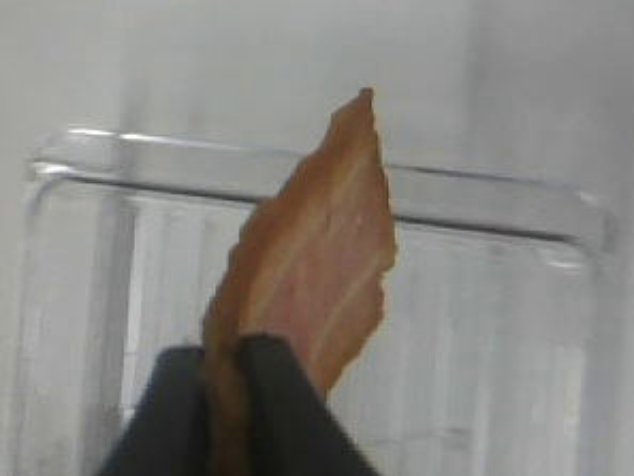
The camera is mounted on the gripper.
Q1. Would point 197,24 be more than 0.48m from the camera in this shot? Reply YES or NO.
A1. NO

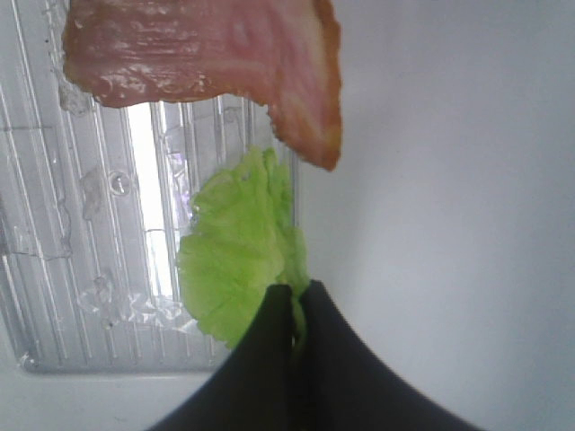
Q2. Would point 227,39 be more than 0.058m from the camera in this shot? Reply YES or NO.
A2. YES

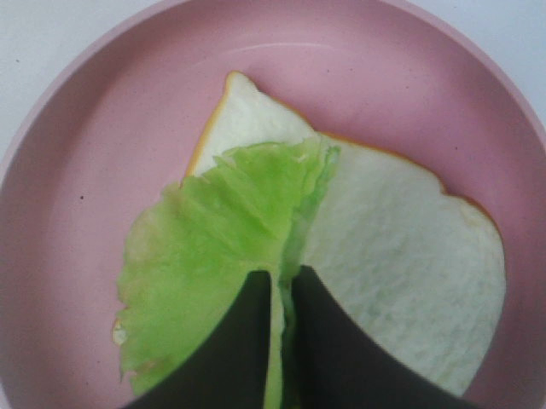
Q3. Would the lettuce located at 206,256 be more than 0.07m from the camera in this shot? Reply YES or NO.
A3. YES

